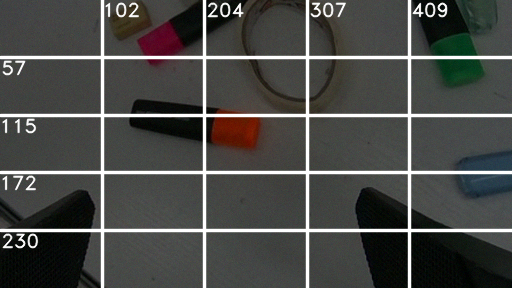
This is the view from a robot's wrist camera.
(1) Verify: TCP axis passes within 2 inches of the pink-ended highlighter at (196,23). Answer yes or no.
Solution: no
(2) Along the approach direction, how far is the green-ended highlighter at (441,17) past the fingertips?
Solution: approximately 7.3 inches
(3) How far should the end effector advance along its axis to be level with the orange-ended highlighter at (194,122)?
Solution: approximately 5.7 inches
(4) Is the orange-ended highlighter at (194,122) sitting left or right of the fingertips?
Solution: left
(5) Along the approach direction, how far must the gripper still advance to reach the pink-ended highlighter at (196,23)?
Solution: approximately 8.7 inches
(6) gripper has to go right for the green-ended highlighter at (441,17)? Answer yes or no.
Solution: yes
